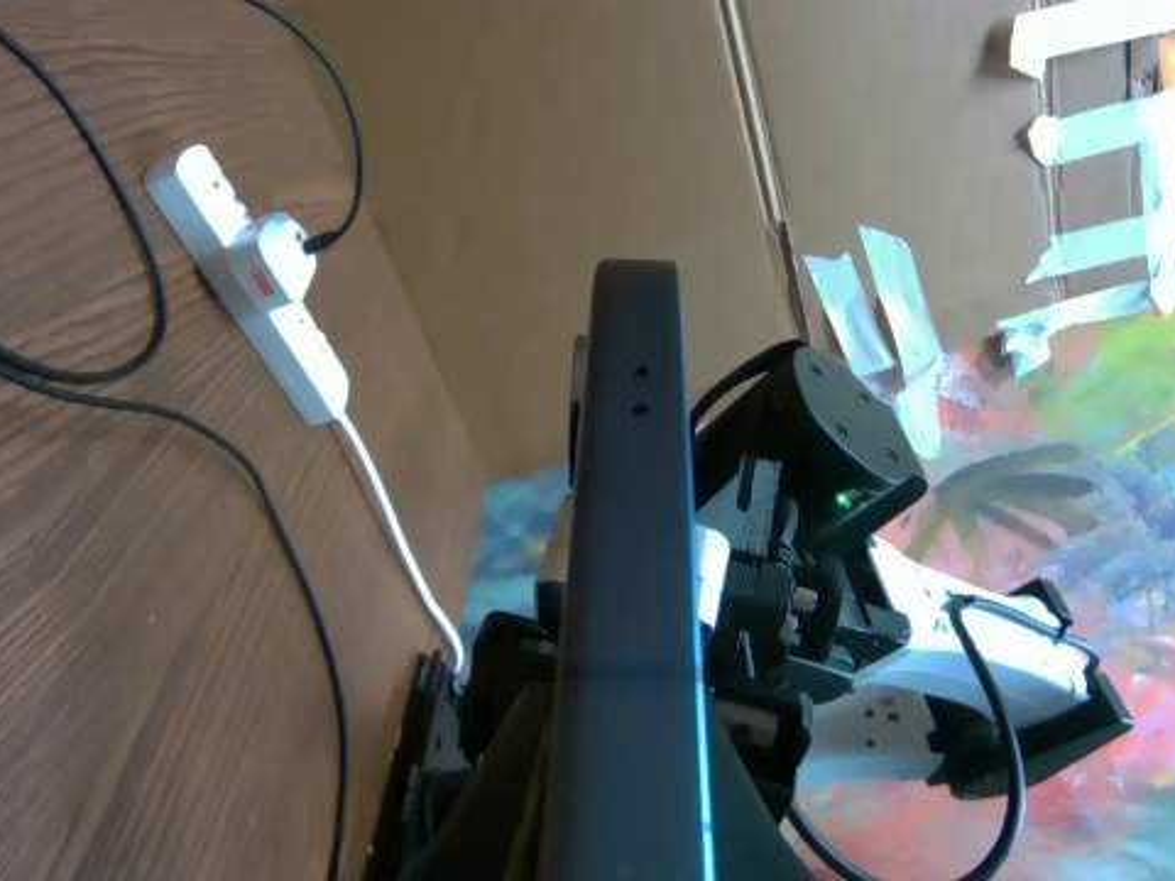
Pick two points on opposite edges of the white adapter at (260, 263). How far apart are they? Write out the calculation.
Actual size ≈ 20.0 cm
Opposite edges: (185, 150), (347, 392)
Size in the image = sqrt((347 - 185)^2 + (392 - 150)^2) = 291 px
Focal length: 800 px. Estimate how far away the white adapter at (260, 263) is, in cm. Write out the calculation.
Depth = focal length * actual size / size in the image = 800 * 20.0 / 291 = 55.0 cm
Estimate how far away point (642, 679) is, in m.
0.067
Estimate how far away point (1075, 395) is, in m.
1.040
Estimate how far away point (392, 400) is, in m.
0.800
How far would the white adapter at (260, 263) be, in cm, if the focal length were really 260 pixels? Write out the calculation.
Depth = focal length * actual size / size in the image = 260 * 20.0 / 291 = 17.9 cm
